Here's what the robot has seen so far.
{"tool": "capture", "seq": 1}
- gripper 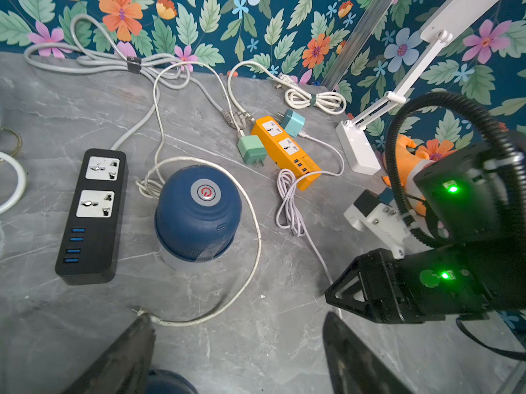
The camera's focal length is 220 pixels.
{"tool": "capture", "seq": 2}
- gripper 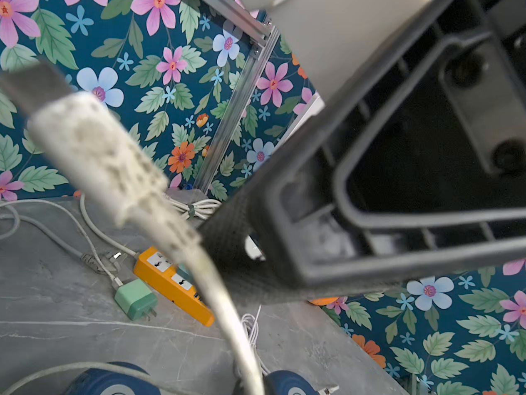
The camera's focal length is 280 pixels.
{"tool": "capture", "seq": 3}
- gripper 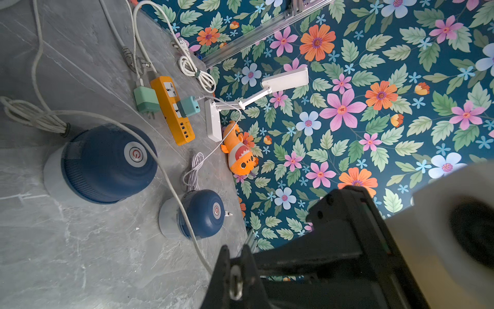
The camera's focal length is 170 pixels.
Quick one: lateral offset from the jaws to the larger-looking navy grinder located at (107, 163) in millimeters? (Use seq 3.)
132 millimetres to the left or so.
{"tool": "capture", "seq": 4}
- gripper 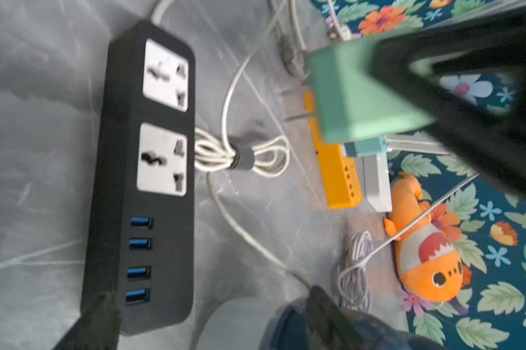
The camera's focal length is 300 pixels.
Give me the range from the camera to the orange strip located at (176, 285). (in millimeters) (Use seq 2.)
Around 455 millimetres.
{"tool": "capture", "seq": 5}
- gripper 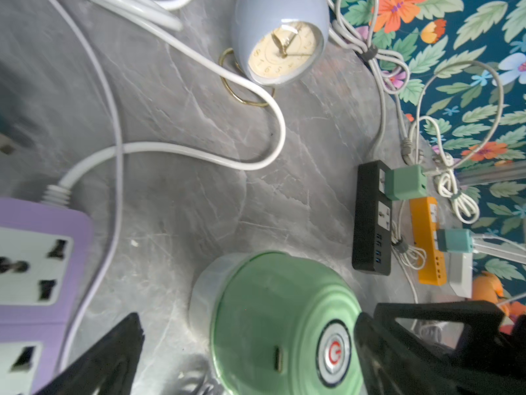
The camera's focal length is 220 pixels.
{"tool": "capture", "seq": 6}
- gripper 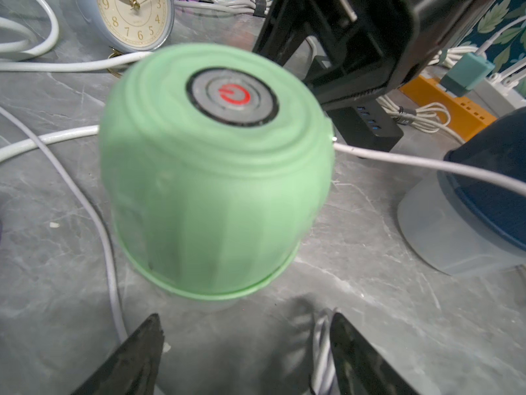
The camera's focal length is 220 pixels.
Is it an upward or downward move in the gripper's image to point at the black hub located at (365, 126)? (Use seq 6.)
It's up.
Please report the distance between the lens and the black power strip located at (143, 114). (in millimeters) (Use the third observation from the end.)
I'd say 163 millimetres.
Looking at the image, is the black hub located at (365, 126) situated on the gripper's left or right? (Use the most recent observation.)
Hmm, right.
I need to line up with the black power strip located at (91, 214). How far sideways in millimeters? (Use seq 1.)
Around 169 millimetres to the left.
